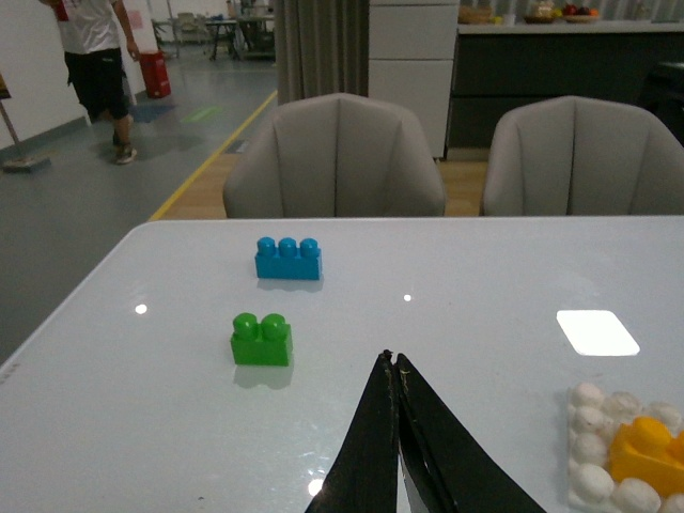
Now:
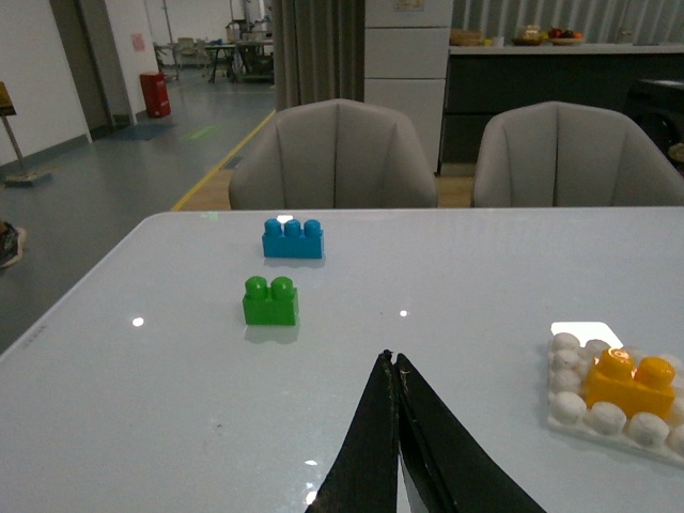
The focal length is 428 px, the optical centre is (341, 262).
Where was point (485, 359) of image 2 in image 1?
[496, 411]
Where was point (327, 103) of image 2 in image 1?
[328, 97]
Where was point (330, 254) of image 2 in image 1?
[329, 274]
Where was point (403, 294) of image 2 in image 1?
[407, 323]
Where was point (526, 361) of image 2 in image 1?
[541, 415]
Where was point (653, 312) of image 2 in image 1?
[682, 351]
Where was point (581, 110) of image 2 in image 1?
[601, 106]
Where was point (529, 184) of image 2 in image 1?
[543, 187]
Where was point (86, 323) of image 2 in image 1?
[64, 359]
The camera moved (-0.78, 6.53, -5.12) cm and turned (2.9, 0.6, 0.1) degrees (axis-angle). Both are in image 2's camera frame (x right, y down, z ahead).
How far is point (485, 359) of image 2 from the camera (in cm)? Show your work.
Same point in image 1: (496, 411)
Lens distortion: small
Corrected for the turn = (496, 411) rotated by (-2.9, -0.6, -0.1) degrees = (494, 435)
Disparity in y = 435 - 359 = 76 px
Pixels from centre = 435 - 262 = 173 px
Depth = (focal length * move down - pixels from centre * move ahead) / disparity = (428 * 6.53 - 173 * (-5.12)) / 76 = (2794.84 - (-885.76)) / 76 = 3680.6 / 76 = 48.4 cm
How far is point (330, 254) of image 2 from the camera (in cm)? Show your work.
Same point in image 1: (329, 274)
Lens distortion: small
Corrected for the turn = (329, 274) rotated by (-2.9, -0.6, -0.1) degrees = (325, 296)
Disparity in y = 296 - 254 = 42 px
Pixels from centre = 296 - 262 = 34 px
Depth = (focal length * move down - pixels from centre * move ahead) / disparity = (428 * 6.53 - 34 * (-5.12)) / 42 = (2794.84 - (-174.08)) / 42 = 2968.92 / 42 = 70.7 cm
